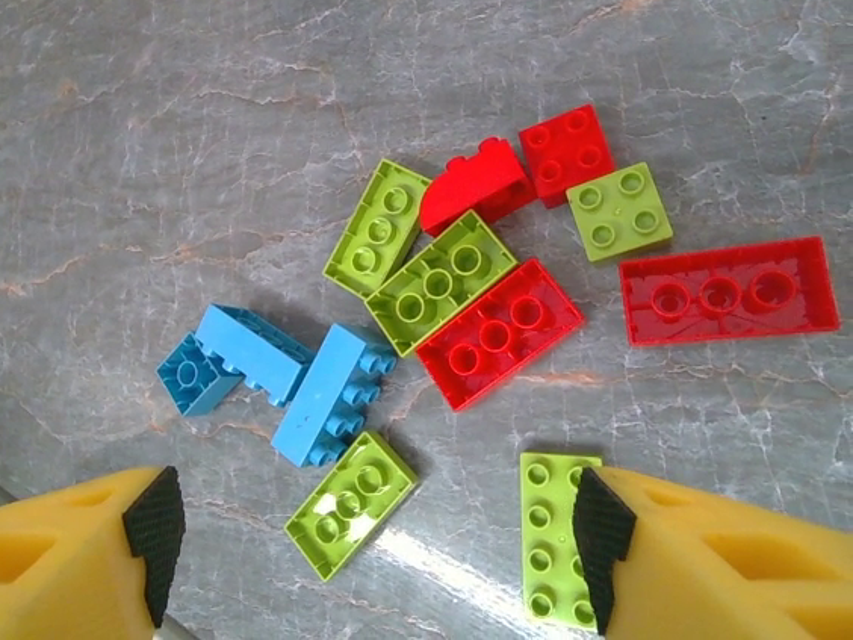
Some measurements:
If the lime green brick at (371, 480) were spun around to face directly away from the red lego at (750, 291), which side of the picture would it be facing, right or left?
left
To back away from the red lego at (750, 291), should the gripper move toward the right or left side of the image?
left
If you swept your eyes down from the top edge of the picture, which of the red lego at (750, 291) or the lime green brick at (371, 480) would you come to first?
the red lego
